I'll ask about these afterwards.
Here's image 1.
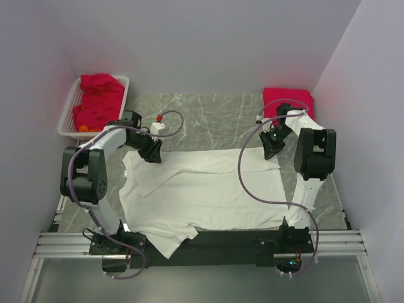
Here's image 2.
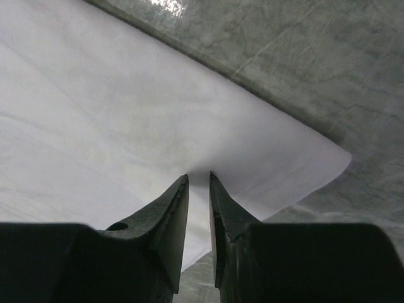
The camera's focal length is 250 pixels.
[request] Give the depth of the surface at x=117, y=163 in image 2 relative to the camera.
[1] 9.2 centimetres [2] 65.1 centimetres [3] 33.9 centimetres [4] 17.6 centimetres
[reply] [4]
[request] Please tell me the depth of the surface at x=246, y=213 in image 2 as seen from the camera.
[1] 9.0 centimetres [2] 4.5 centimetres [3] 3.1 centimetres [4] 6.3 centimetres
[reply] [1]
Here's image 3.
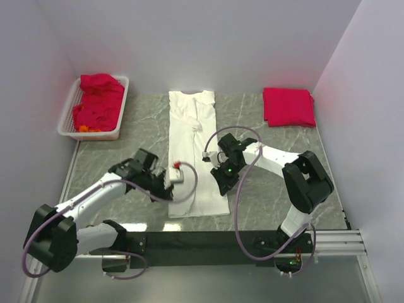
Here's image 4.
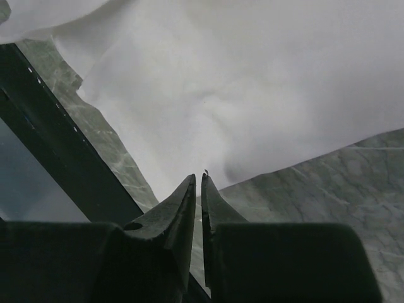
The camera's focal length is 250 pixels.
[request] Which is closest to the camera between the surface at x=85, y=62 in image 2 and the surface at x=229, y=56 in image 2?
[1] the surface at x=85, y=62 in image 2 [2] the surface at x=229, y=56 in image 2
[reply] [2]
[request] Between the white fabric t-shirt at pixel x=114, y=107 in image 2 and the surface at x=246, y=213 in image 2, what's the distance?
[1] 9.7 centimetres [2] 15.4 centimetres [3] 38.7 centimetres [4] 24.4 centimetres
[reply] [1]
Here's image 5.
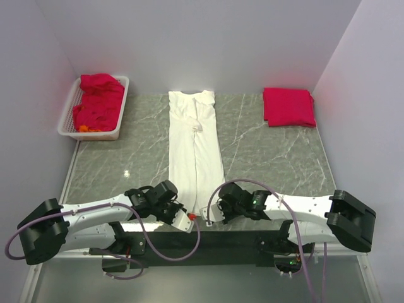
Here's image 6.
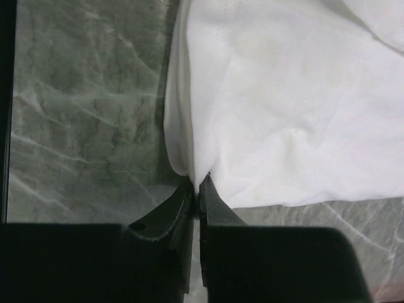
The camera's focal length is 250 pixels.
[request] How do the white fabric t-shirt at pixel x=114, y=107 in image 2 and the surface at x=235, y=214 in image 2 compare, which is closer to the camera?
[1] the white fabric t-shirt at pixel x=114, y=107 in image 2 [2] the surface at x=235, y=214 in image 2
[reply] [2]
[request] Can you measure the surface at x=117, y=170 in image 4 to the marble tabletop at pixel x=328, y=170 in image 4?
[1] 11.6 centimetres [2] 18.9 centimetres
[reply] [2]
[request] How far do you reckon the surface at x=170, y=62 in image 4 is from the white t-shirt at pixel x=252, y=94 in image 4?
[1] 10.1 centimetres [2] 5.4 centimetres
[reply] [2]
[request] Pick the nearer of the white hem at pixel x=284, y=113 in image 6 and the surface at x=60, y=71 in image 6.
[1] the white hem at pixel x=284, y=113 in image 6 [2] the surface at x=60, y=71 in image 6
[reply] [2]
